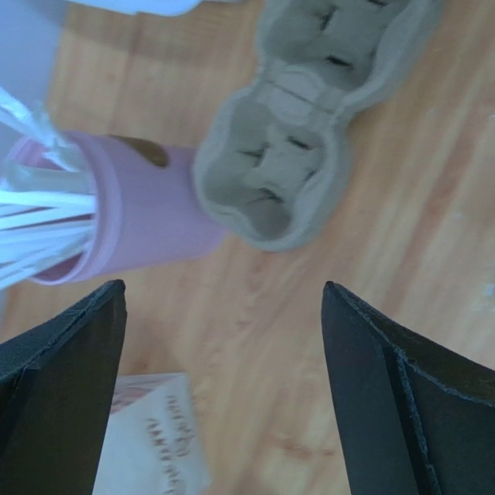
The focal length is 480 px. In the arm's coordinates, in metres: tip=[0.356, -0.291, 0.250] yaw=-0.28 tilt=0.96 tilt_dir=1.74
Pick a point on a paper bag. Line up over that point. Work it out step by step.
Paper bag: pixel (151, 464)
Where the gripper would land: (396, 250)
Offset right in the image: about -0.184 m
Offset up in the image: about -0.191 m
Image right, in the arm's axes = (cos(yaw), sin(yaw)) = (cos(-0.28), sin(-0.28)) = (0.961, -0.276)
Image up, in the arm's axes = (-sin(yaw), cos(yaw)) = (0.276, 0.961)
Move = offset right * image right + offset up * image up = -0.184 * (0.961, -0.276) + (-0.191) * (0.276, 0.961) = (-0.230, -0.133) m
Goal = tip + move = (0.356, -0.291) + (-0.230, -0.133) = (0.126, -0.424) m
Distance to move = sqrt((-0.230)^2 + (-0.133)^2) = 0.266 m
Lined up before the move (within 0.02 m)? 0.266 >= 0.02, so no
